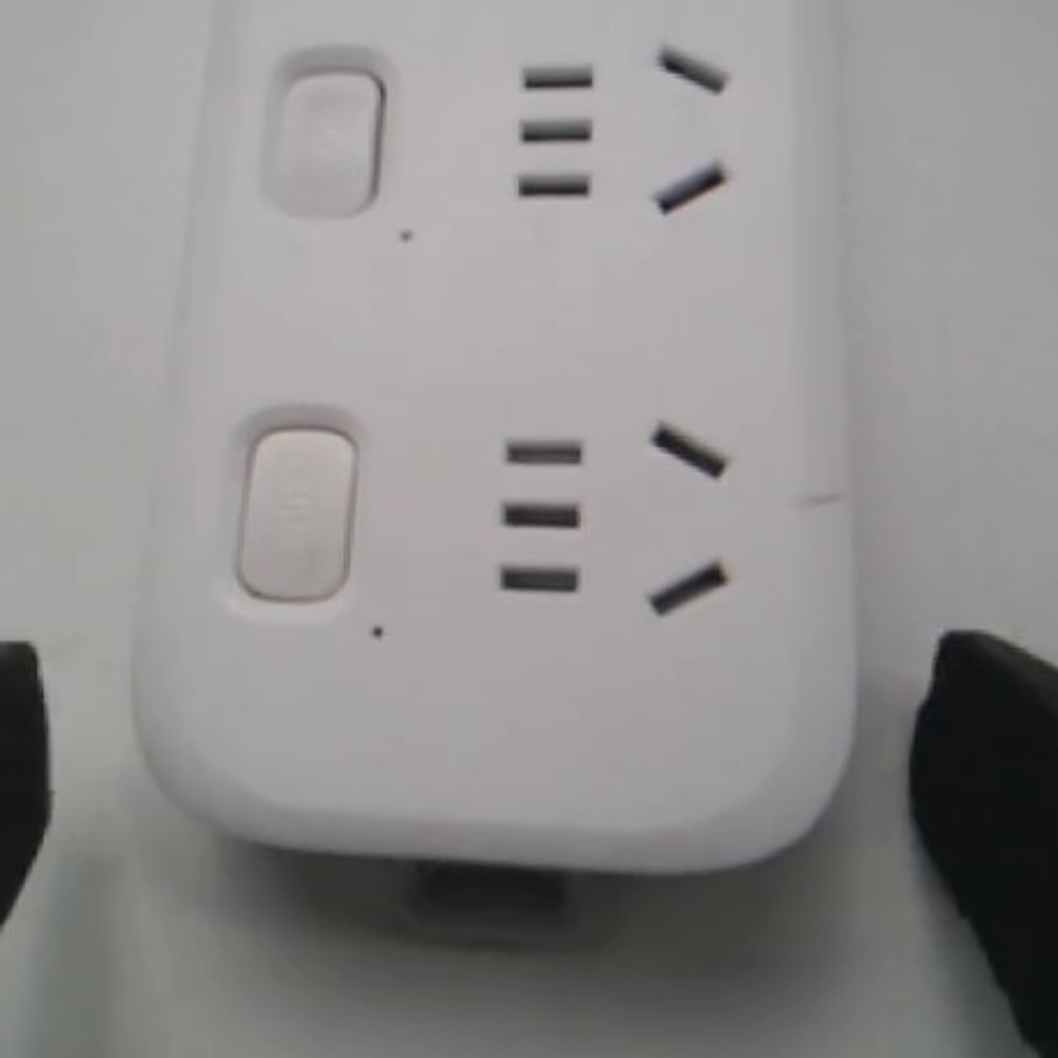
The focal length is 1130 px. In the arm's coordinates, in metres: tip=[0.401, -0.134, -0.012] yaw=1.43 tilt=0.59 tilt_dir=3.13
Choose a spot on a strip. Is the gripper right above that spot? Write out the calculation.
Strip: pixel (505, 676)
Where the gripper would land: (493, 765)
Gap right in the image: about 0.002 m
Gap up in the image: about 0.009 m
Image right, in the arm's axes = (cos(yaw), sin(yaw)) = (cos(1.43), sin(1.43)) = (0.140, 0.990)
Image up, in the arm's axes = (-sin(yaw), cos(yaw)) = (-0.990, 0.140)
Move = gap right * image right + gap up * image up = 0.002 * (0.140, 0.990) + 0.009 * (-0.990, 0.140) = (-0.009, 0.003) m
Target = tip + move = (0.401, -0.134) + (-0.009, 0.003) = (0.392, -0.131) m
Length of the move = sqrt((-0.009)^2 + 0.003^2) = 0.009 m
Lined up (within 0.02 m)? 0.009 < 0.02, so yes
